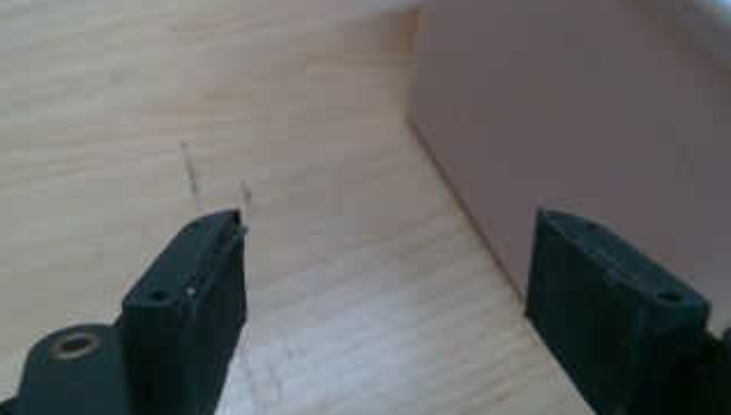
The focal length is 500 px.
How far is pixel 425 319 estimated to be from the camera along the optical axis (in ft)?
0.624

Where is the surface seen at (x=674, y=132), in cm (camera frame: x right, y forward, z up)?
(7.1, 12.0, 1.7)

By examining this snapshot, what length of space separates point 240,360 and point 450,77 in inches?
5.19

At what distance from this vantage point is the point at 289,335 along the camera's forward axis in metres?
0.183

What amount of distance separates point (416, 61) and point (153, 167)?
12.3cm

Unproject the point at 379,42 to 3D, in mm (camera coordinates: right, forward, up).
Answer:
(7, 268, 87)

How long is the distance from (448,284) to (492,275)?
1.8cm

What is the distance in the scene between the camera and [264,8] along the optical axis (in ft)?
0.906

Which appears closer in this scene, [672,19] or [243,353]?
[672,19]

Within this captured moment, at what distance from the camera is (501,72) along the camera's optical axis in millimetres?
168

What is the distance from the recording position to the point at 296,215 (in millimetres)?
209

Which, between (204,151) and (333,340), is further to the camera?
(204,151)

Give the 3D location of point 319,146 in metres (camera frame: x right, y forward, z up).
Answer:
(-0.021, 0.229, 0.028)

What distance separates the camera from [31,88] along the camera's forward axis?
0.234 metres

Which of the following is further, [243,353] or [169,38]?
[169,38]

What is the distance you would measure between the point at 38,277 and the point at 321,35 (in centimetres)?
17.8

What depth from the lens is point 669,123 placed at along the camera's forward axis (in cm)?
12.0

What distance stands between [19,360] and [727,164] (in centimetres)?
21.8

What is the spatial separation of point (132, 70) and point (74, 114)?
36mm

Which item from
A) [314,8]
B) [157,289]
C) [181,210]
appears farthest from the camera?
[314,8]

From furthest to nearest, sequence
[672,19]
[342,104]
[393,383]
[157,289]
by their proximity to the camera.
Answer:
[342,104] > [393,383] > [672,19] > [157,289]

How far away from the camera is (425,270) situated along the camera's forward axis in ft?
0.659

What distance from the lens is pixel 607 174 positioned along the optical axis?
14.2cm
